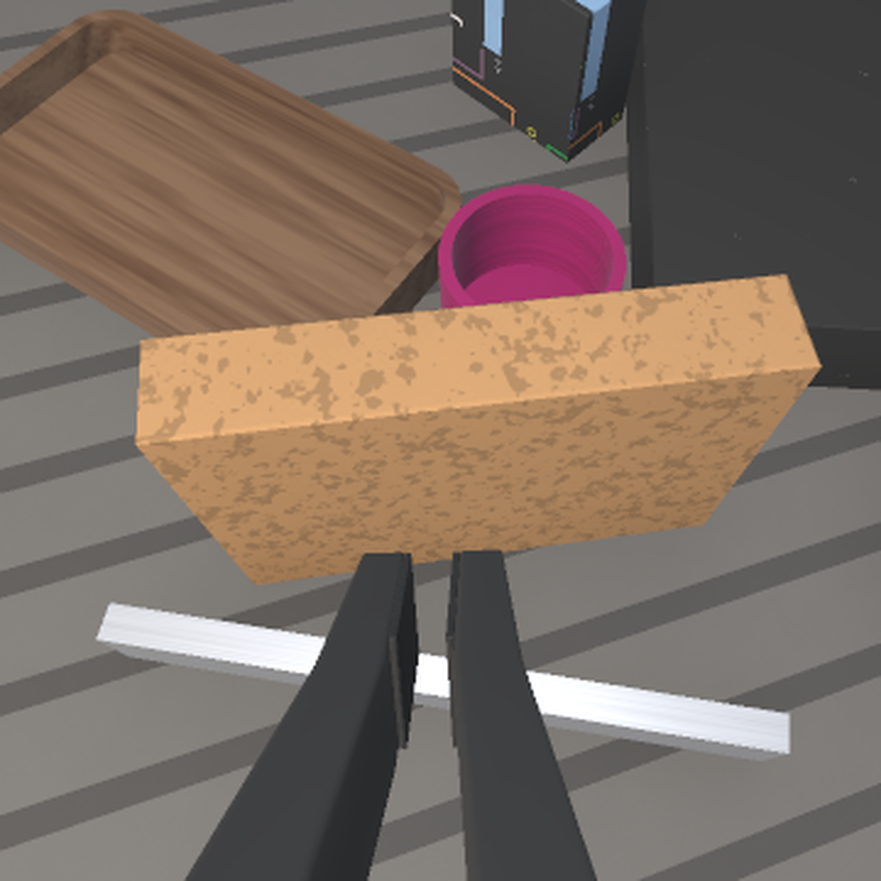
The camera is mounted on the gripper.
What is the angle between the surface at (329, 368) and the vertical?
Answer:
~90°
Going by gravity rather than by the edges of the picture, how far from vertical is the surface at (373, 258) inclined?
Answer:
~90°
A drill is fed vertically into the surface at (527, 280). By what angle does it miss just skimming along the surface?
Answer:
~90°
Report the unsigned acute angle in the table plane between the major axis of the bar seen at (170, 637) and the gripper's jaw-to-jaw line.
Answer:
~10°
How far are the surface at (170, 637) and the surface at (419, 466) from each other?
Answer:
~4 inches
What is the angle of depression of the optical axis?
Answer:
~64°
